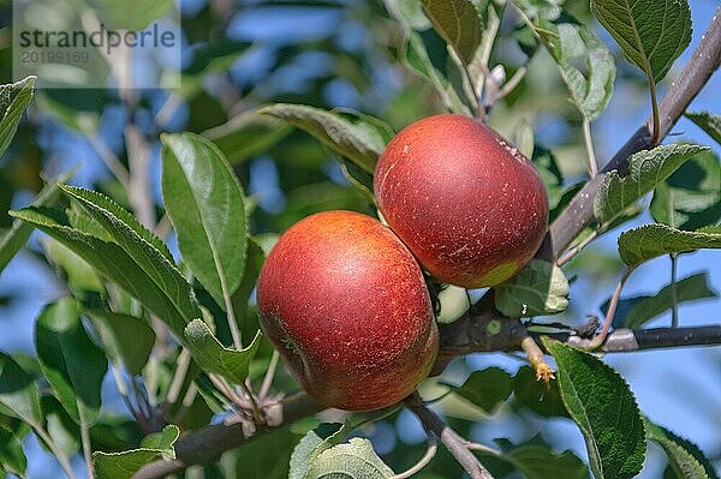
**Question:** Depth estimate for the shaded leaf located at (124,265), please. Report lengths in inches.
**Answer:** 21.3in.

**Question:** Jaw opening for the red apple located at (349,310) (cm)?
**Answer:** Somewhere near 6.8cm.

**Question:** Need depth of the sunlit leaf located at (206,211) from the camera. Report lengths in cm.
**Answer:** 59.7cm, roughly.

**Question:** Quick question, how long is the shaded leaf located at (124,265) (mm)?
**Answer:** I'd put the shaded leaf located at (124,265) at 71mm.

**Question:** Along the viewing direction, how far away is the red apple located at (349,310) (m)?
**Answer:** Around 0.511m.

